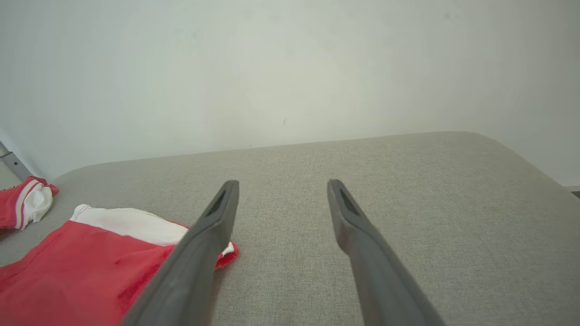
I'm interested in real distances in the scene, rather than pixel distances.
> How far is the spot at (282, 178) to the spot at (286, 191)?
roughly 3.6 cm
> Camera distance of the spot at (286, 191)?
roughly 32.4 cm
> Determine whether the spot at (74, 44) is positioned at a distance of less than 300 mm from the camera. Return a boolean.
false
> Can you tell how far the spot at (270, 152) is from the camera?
roughly 45.0 cm
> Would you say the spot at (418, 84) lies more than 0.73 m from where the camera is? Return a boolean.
false
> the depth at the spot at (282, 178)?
roughly 35.5 cm
